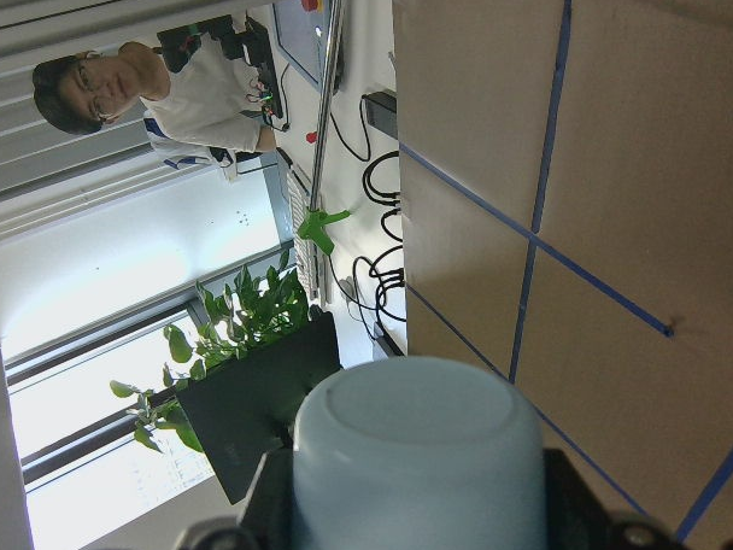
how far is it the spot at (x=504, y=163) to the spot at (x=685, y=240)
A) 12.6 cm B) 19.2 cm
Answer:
B
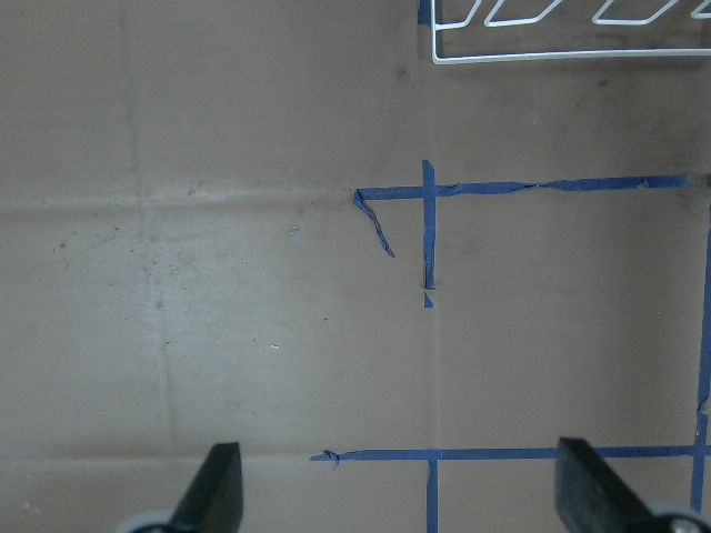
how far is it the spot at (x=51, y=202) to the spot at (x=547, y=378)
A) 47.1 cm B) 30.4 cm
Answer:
A
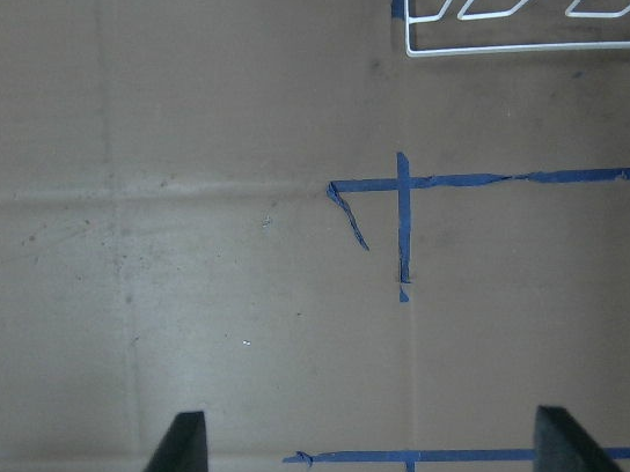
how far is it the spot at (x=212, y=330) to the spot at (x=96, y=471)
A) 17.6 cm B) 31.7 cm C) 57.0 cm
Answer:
A
